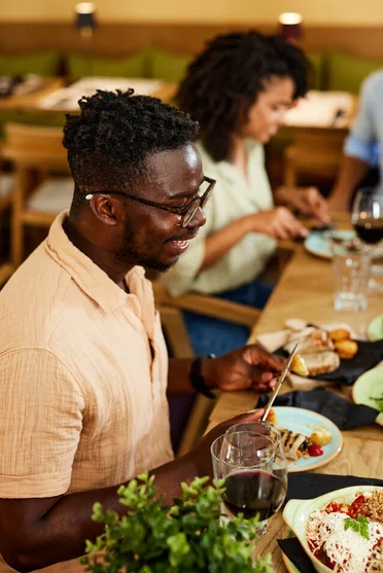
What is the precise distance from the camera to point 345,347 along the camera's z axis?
1.64 meters

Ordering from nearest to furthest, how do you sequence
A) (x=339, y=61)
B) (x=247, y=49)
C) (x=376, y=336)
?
1. (x=376, y=336)
2. (x=247, y=49)
3. (x=339, y=61)

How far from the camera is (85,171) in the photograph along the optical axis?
4.20 feet

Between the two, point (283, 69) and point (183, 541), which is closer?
point (183, 541)

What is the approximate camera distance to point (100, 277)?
131cm

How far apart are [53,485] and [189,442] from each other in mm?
776

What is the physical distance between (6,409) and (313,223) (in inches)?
61.7

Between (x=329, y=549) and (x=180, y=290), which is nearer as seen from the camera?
(x=329, y=549)

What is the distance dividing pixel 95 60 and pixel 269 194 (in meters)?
3.37

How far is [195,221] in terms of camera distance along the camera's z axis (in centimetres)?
132

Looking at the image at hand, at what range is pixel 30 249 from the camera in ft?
15.0

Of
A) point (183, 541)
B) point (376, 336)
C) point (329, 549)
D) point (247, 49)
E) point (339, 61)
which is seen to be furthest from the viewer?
point (339, 61)

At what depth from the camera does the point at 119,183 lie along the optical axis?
126cm

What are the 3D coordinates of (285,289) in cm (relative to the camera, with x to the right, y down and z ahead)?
(24, 1, 204)

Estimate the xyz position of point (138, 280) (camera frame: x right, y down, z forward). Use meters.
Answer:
(-0.10, -0.01, 1.52)

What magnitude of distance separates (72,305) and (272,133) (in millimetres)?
1345

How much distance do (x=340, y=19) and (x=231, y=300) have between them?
3.49 m

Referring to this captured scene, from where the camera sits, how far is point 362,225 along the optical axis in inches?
84.9

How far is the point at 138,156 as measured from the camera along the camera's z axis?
1.25 m

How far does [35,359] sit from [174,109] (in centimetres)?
50

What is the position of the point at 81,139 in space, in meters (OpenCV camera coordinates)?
(-0.18, -0.24, 1.27)

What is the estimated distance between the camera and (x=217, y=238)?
7.59 ft

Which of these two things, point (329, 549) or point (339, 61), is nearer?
point (329, 549)
